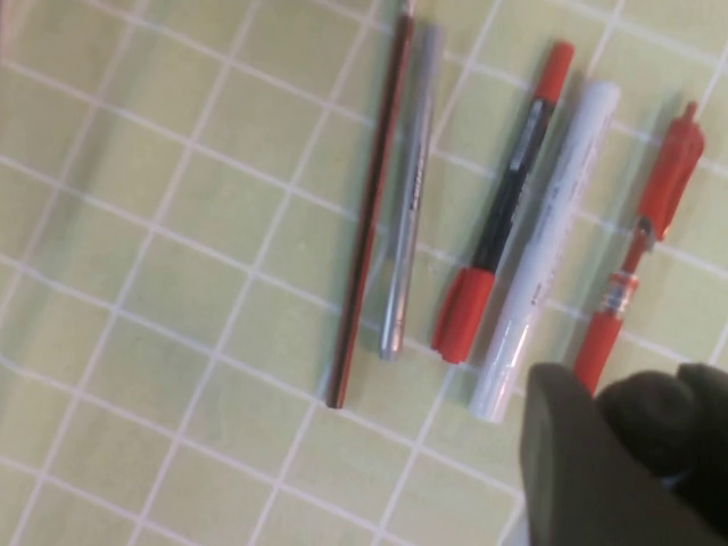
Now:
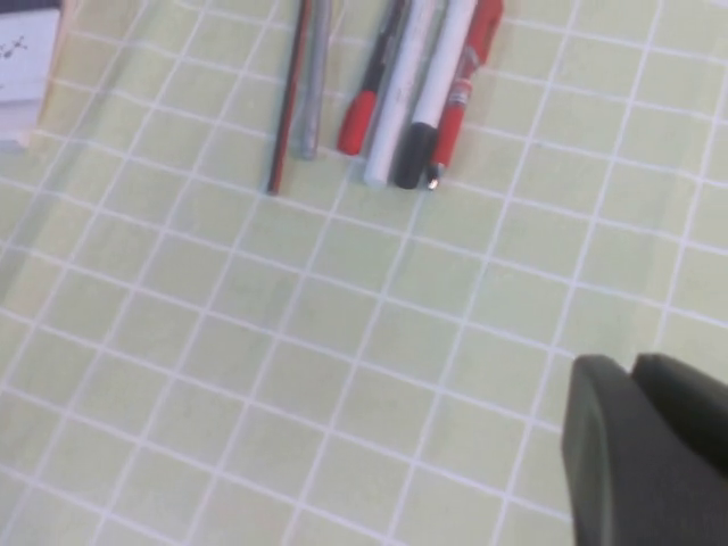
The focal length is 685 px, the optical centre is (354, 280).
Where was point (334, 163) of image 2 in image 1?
[427, 365]
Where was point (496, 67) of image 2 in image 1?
[675, 243]
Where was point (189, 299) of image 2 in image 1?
out of view
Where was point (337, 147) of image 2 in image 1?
[431, 344]
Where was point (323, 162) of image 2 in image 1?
[410, 361]
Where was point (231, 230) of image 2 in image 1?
[274, 451]
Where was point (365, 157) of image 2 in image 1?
[473, 365]
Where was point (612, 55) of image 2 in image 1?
out of view
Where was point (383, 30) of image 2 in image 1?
[518, 163]
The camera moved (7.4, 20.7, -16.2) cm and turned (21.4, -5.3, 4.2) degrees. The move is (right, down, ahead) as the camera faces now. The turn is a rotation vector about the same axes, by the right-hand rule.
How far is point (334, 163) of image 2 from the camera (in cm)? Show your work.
Same point in image 1: (427, 365)
Lens distortion: small
Corrected for the turn = (427, 365) rotated by (-21.4, 5.3, -4.2) degrees = (524, 646)
Shift in y = 646 - 163 = 483 px
Pixels from centre = 646 - 280 = 366 px
Depth = (focal length * move down - pixels from centre * move ahead) / shift = (685 * 20.7 - 366 * (-16.2)) / 483 = (14179.5 - (-5929.2)) / 483 = 20108.7 / 483 = 41.6 cm
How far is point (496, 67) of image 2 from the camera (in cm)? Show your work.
Same point in image 1: (675, 243)
Lens distortion: small
Corrected for the turn = (675, 243) rotated by (-21.4, 5.3, -4.2) degrees = (780, 482)
Shift in y = 482 - 67 = 415 px
Pixels from centre = 482 - 280 = 202 px
Depth = (focal length * move down - pixels from centre * move ahead) / shift = (685 * 20.7 - 202 * (-16.2)) / 415 = (14179.5 - (-3272.4)) / 415 = 17451.9 / 415 = 42.1 cm
